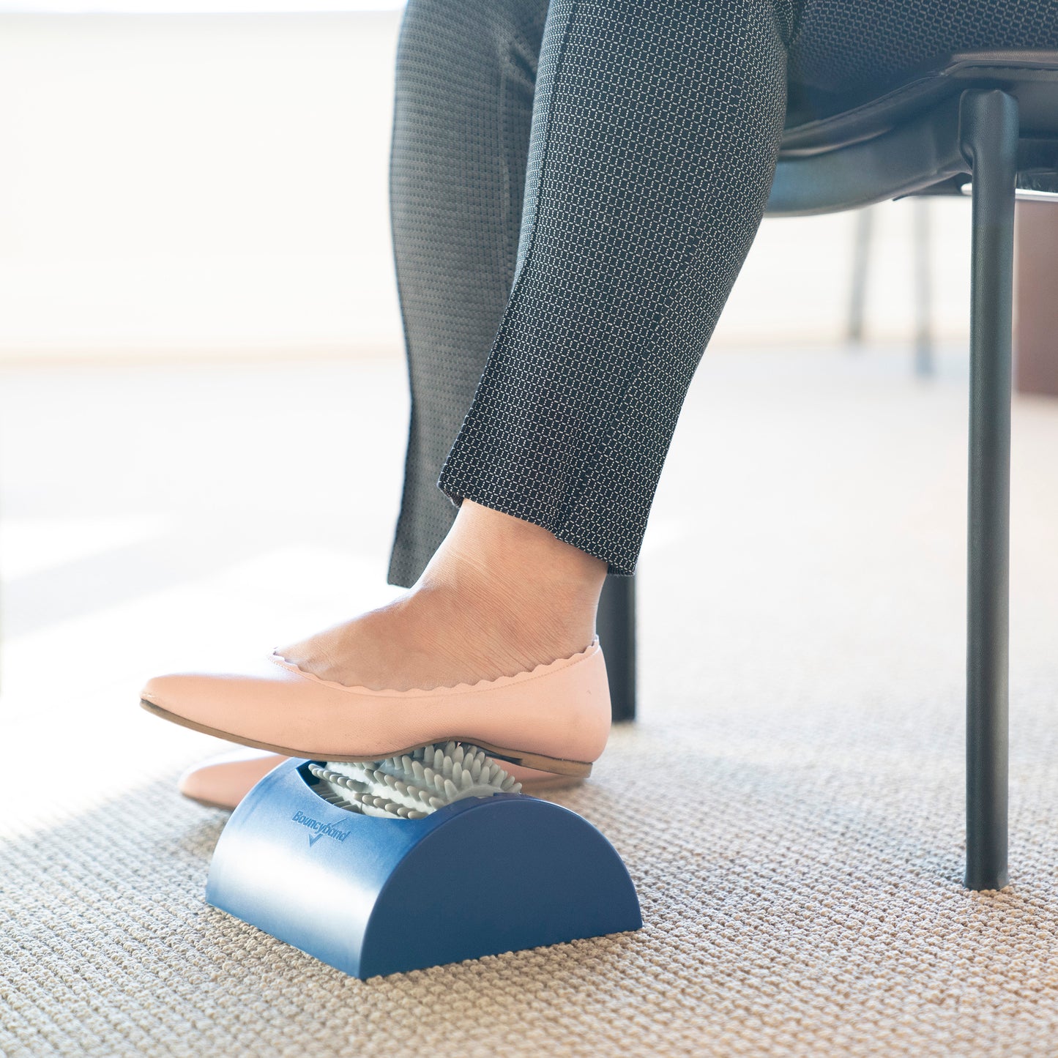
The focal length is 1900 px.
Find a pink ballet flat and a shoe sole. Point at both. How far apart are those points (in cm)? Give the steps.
Pink ballet flat: at (400, 718), depth ≈ 97.9 cm
Shoe sole: at (489, 749), depth ≈ 100.9 cm
Offset in the image plane ≈ 4.9 cm
Depth offset = 100.9 - 97.9 = 3.0 cm
Total distance = √(offset in the image plane² + depth offset²) = √(4.9² + 3.0²) = 5.7 cm
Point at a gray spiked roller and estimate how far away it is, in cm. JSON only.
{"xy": [413, 782], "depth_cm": 101.6}
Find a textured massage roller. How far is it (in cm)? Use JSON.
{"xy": [416, 862], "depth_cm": 94.7}
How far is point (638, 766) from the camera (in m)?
1.278
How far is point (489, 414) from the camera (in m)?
0.983
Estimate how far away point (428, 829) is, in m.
0.952
